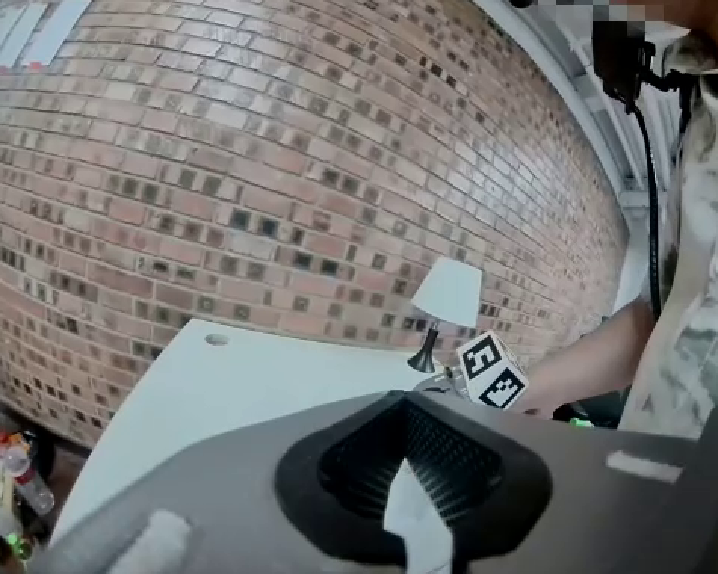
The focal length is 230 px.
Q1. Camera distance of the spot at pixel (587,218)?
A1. It's about 1061 millimeters away.

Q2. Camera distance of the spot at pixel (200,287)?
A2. It's about 560 millimeters away.

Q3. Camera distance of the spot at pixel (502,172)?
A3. It's about 759 millimeters away.

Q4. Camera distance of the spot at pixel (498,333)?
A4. It's about 951 millimeters away.

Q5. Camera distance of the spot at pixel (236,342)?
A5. It's about 540 millimeters away.

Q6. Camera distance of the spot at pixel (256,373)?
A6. It's about 451 millimeters away.

